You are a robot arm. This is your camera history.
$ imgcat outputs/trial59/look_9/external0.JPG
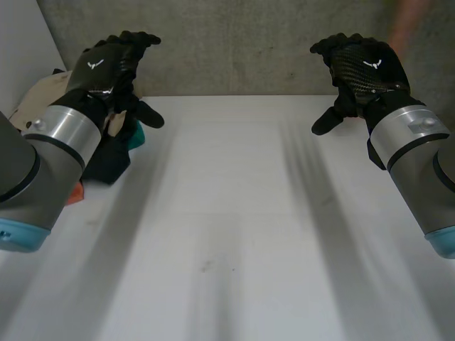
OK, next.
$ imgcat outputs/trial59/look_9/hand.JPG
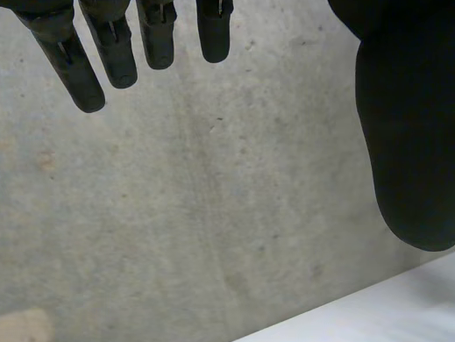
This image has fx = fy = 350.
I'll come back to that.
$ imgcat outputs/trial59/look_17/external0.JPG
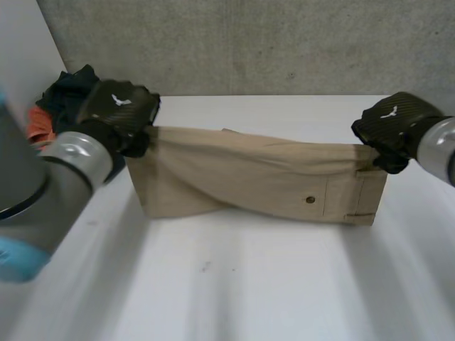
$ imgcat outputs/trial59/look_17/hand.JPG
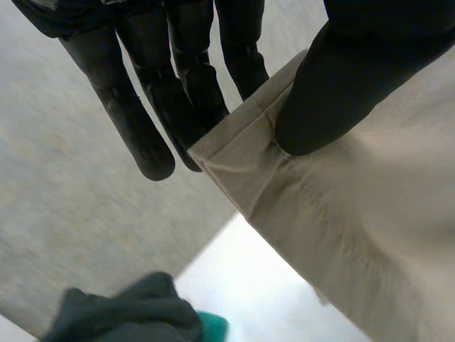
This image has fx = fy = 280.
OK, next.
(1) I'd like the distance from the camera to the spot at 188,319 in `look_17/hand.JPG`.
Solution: 42.2 centimeters
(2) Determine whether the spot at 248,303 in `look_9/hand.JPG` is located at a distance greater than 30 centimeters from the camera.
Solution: yes
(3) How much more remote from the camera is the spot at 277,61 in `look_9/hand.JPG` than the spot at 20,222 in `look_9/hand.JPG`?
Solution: 19.5 centimeters
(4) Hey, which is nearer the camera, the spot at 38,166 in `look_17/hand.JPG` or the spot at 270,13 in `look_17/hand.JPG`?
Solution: the spot at 38,166 in `look_17/hand.JPG`
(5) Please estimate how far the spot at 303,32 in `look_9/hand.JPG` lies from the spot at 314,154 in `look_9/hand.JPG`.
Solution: 27.5 centimeters
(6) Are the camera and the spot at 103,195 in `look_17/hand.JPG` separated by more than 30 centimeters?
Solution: yes
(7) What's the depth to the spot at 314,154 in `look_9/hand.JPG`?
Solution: 75.4 centimeters
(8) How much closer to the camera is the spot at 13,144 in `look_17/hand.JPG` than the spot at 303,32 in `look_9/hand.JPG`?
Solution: 22.1 centimeters
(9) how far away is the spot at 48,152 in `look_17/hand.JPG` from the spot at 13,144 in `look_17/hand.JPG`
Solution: 6.4 centimeters
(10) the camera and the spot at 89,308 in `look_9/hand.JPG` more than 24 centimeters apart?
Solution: yes
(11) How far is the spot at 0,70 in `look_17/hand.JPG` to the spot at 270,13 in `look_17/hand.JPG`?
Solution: 64.1 centimeters
